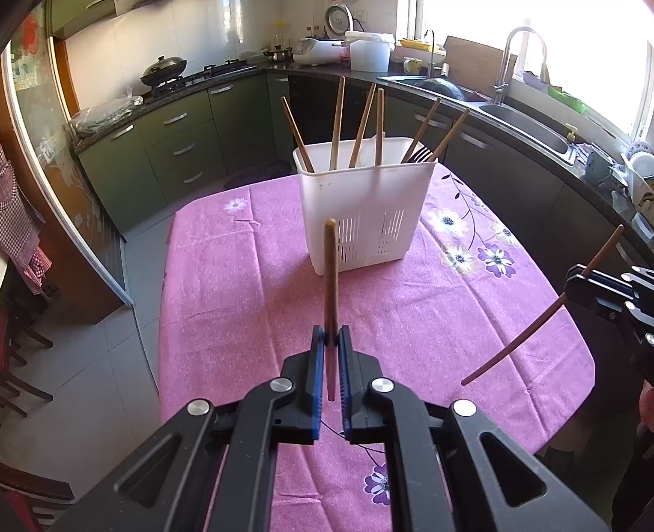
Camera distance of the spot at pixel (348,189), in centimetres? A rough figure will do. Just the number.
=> 24
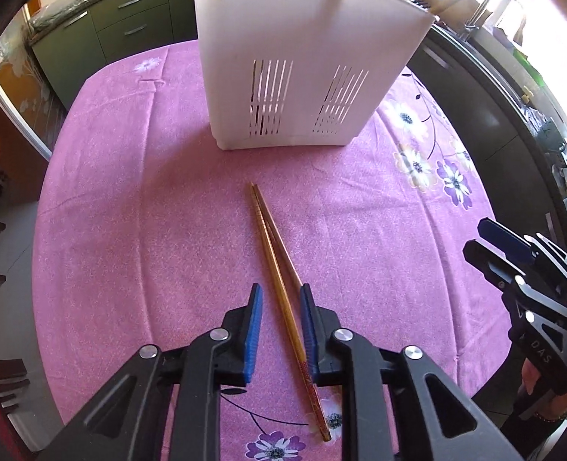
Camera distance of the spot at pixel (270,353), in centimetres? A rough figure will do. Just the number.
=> 15
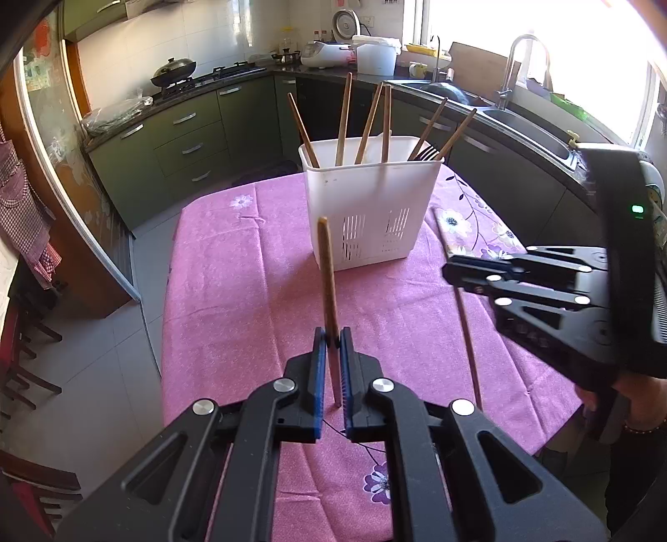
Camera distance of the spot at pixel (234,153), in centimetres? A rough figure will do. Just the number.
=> 156
